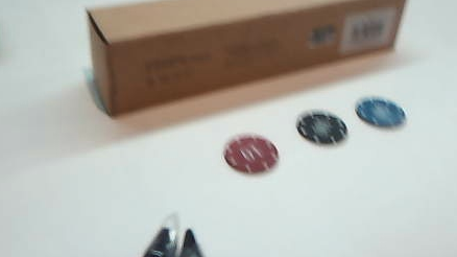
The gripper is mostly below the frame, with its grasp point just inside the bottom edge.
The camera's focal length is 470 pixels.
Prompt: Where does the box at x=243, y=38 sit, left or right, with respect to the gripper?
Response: Right

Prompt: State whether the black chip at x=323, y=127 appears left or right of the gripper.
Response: Right

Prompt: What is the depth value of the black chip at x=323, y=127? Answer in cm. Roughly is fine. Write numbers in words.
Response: Thirty-six centimetres

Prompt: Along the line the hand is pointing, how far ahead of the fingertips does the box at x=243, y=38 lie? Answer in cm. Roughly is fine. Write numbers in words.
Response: Twenty-eight centimetres

